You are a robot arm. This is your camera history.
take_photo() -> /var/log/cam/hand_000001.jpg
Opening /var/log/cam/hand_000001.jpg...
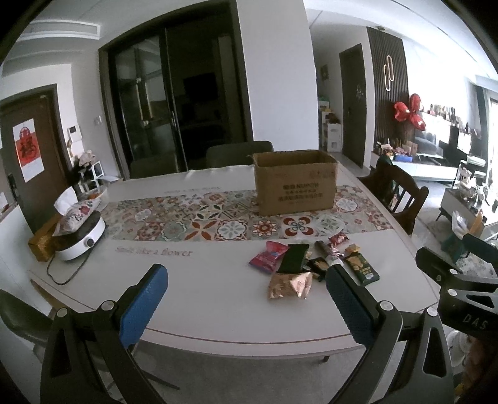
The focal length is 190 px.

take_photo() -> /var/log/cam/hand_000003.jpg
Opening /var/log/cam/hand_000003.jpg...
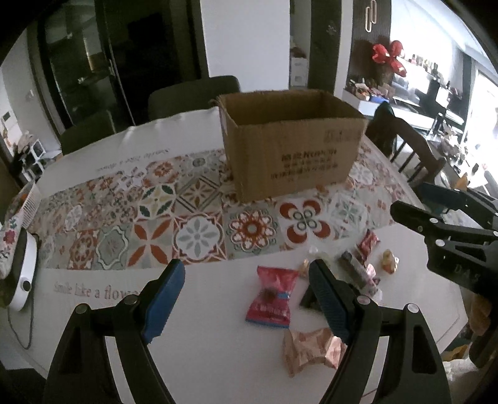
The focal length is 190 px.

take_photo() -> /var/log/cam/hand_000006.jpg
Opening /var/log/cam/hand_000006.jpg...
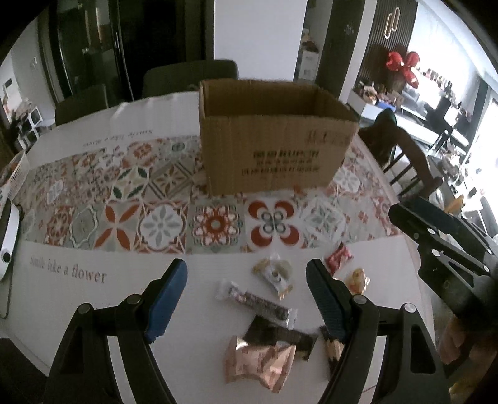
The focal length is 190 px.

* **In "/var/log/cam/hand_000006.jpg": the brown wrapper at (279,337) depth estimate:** 0.20 metres.
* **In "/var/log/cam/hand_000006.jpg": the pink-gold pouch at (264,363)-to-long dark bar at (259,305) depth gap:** 0.06 metres.
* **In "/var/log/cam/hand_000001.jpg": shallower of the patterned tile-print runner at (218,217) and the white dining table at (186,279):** The white dining table.
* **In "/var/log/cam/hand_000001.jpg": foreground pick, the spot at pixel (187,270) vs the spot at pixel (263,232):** The spot at pixel (187,270).
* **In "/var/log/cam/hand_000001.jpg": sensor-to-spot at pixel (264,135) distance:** 1.57 metres.
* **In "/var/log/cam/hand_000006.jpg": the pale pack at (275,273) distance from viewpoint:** 0.25 metres.
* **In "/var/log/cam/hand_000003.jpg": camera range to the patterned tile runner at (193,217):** 0.32 metres.
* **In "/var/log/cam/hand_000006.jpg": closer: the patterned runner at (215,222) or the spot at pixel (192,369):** The spot at pixel (192,369).
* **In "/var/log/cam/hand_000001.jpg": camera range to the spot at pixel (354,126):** 2.70 metres.
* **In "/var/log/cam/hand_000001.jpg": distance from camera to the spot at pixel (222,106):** 1.62 metres.
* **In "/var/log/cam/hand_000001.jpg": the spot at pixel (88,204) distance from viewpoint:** 0.55 metres.
